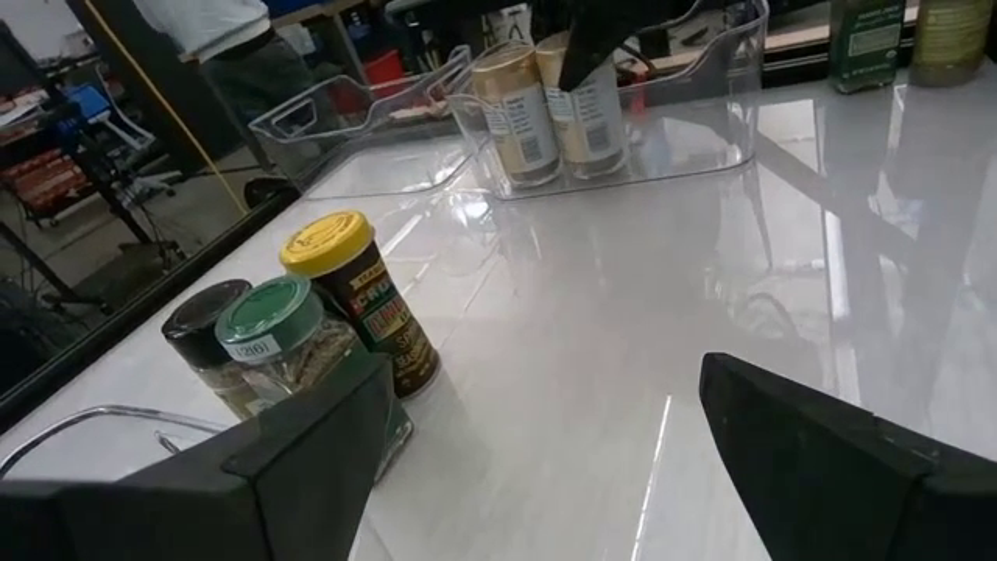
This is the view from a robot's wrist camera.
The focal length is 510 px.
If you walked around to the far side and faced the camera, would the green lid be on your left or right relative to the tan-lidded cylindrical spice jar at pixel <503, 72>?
right
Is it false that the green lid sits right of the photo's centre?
yes
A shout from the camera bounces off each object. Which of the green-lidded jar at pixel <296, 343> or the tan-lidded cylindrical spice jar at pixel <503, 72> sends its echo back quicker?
the green-lidded jar
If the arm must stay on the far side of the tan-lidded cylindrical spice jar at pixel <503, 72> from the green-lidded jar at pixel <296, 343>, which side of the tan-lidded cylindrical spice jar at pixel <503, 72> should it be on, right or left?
right
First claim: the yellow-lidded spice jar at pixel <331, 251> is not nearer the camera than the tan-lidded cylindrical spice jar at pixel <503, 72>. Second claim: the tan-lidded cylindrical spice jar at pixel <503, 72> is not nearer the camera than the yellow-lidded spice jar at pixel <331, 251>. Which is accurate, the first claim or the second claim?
the second claim
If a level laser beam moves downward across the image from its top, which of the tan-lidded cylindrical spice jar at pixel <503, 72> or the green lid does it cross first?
the tan-lidded cylindrical spice jar
